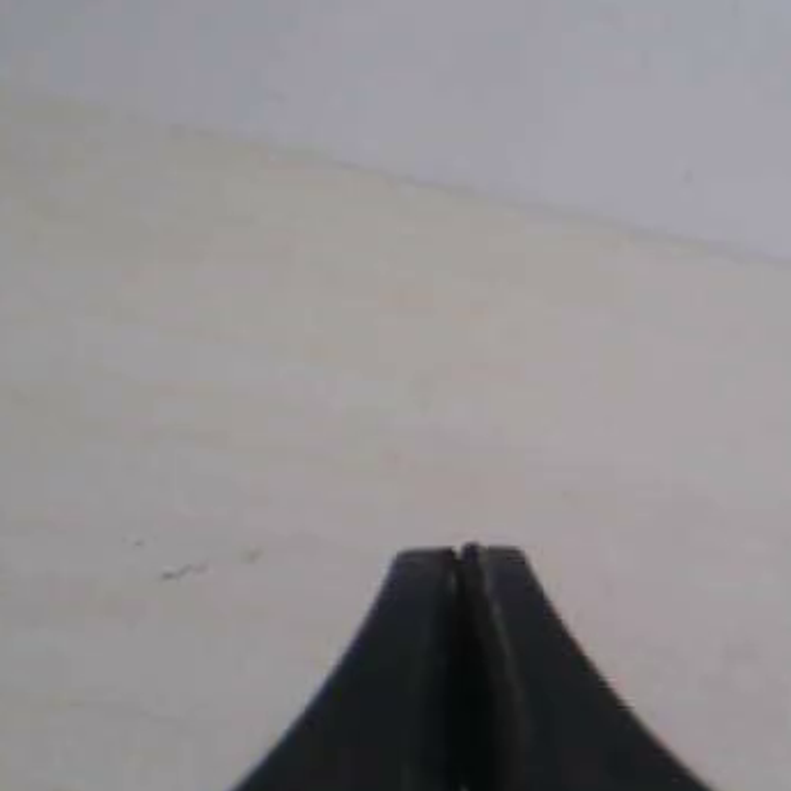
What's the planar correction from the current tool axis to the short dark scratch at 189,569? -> left: 8.7 centimetres, down: 13.3 centimetres
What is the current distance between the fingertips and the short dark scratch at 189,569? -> ~27.2 centimetres
